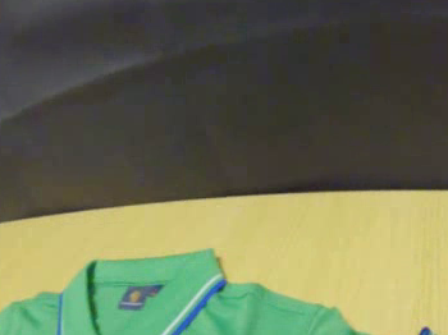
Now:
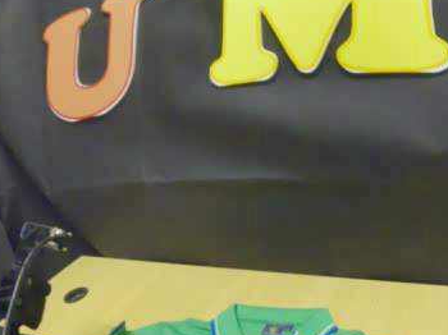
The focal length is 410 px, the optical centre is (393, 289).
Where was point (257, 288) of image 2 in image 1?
[135, 230]
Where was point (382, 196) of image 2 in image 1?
[282, 56]
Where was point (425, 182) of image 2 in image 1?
[350, 22]
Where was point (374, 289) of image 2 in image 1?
[295, 209]
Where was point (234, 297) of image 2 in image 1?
[101, 249]
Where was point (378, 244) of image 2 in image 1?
[291, 137]
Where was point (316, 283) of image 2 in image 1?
[213, 210]
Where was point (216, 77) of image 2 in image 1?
out of view
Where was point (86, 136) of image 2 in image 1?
out of view
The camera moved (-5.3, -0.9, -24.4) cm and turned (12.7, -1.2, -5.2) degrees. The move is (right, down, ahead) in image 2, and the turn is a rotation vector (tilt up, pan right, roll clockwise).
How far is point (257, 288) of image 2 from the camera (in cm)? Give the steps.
Match in image 1: (135, 230)
Lens distortion: too large to triangulate
Depth ~ 64.4 cm
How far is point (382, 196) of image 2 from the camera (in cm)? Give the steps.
Match in image 1: (282, 56)
Lens distortion: too large to triangulate
Depth ~ 57.0 cm
